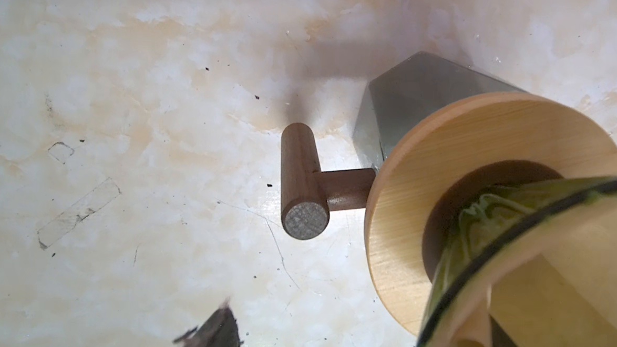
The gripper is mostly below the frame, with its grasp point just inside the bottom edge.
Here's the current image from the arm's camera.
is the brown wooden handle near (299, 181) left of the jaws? Yes.
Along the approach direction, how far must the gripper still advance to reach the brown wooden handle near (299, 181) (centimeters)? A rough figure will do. About 6 cm.
